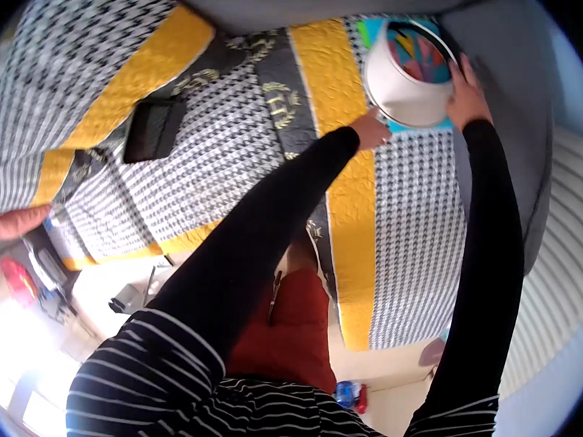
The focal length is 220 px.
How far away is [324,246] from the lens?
688 millimetres

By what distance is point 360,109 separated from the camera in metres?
0.499

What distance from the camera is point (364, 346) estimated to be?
36.29 inches

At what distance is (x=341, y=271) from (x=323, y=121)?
1.549 ft

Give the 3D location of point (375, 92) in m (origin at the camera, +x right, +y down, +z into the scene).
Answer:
(0.193, -0.288, 0.428)

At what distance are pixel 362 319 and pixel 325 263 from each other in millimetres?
341

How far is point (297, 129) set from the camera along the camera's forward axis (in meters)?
0.535

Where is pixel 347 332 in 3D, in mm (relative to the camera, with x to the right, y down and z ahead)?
(258, 514, 899)

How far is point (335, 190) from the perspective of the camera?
60.0cm

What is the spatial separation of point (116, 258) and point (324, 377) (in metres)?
0.955

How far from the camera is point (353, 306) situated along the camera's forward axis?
0.795m

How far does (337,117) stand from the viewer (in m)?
0.506

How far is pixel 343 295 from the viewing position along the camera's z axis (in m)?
0.775

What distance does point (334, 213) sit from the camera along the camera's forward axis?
630 mm

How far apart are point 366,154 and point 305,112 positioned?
0.611 feet

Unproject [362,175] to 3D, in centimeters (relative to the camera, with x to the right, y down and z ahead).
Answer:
(18.9, -11.6, 56.9)

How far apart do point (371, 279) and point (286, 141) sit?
1.717ft
